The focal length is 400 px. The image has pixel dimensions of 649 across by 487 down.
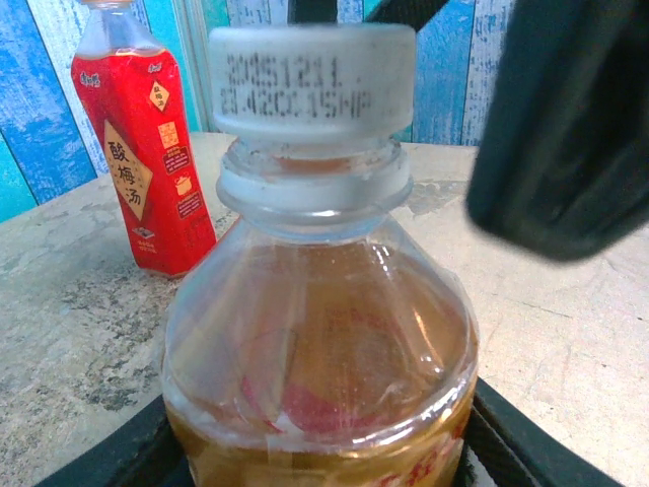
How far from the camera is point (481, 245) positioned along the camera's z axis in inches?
14.03

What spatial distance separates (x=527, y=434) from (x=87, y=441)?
0.232 meters

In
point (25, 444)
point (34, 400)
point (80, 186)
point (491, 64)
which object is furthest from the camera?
point (491, 64)

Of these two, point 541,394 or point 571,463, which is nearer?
point 571,463

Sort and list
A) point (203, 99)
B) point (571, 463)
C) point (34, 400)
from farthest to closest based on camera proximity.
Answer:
1. point (203, 99)
2. point (34, 400)
3. point (571, 463)

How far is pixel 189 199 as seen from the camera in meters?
0.320

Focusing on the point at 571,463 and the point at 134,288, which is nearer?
the point at 571,463

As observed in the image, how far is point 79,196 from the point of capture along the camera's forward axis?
50.4 centimetres

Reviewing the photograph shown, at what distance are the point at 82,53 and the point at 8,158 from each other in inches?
12.13

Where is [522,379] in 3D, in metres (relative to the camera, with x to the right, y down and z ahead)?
(0.114, 0.079, 0.229)

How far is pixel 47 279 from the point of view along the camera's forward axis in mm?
346

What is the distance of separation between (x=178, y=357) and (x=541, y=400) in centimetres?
21.9

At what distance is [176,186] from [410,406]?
287 mm

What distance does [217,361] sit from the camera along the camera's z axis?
0.203ft

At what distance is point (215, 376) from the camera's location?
0.200 feet

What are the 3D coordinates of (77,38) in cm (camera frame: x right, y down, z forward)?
(-33.7, -27.8, 52.9)

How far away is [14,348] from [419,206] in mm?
371

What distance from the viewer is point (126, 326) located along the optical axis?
288 millimetres

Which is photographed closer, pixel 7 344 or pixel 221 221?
pixel 7 344

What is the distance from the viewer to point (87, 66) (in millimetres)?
252

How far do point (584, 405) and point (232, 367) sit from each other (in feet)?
0.746

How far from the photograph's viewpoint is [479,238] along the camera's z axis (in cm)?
36.5

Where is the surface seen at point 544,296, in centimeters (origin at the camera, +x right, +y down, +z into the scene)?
(16.1, 3.9, 29.0)
